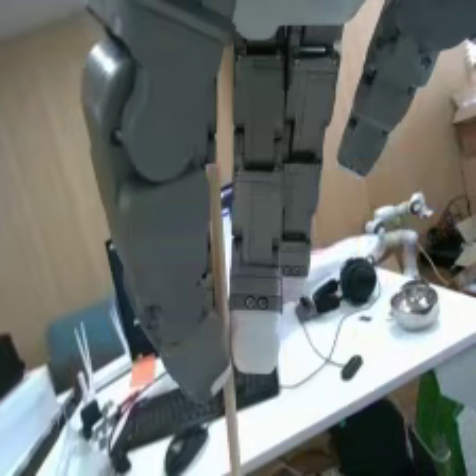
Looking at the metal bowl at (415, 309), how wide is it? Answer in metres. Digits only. 0.117
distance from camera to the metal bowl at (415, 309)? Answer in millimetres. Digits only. 711
